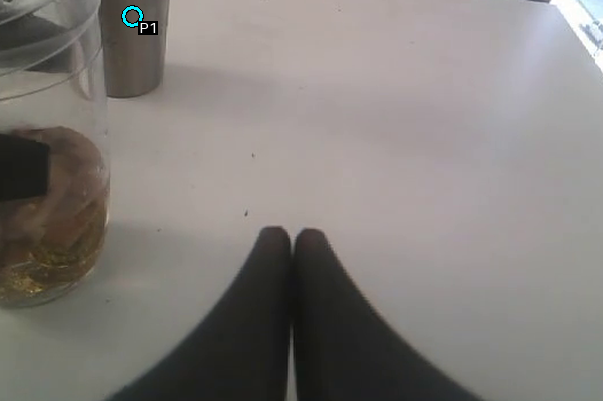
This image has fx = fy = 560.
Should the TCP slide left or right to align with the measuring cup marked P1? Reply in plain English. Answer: It's left for the measuring cup marked P1.
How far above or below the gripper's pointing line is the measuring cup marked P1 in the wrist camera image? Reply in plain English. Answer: A correction of 0.012 m up.
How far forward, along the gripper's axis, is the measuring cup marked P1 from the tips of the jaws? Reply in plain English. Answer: It's 0.301 m.
